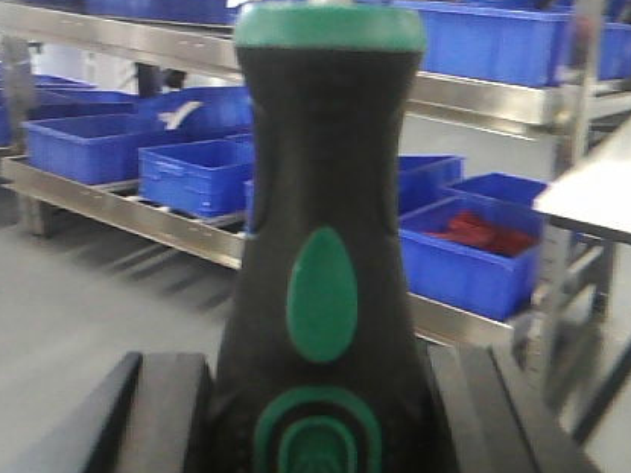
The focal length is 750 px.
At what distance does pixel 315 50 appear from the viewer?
0.321 ft

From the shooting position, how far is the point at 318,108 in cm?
10.1

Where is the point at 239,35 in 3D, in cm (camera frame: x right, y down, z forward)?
(-1.1, -3.0, 11.3)

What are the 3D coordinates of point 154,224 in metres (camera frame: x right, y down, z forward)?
(-0.472, -0.035, 2.206)

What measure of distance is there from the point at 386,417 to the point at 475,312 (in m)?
1.641

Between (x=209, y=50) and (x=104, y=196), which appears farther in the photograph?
(x=104, y=196)

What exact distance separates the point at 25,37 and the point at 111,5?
0.378 m

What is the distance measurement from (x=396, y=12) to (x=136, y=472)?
0.070 meters

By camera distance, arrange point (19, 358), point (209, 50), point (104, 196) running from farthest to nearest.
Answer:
1. point (104, 196)
2. point (19, 358)
3. point (209, 50)

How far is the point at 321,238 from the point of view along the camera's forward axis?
10.2 centimetres

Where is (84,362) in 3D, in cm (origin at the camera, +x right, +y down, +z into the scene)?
(-63.0, 34.5, 207.2)

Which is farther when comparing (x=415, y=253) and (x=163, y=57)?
(x=163, y=57)

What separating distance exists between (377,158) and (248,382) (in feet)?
0.116

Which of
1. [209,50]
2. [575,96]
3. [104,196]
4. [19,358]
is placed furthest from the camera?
[104,196]

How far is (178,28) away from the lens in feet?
7.563

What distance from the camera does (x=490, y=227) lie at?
2.049m

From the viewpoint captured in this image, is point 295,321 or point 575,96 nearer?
point 295,321

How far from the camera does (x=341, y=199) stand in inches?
4.06

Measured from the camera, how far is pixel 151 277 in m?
2.536

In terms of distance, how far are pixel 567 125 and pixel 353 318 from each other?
61.01 inches

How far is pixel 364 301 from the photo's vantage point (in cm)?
10.2

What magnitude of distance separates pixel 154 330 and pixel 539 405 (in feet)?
7.228

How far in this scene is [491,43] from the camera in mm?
1484
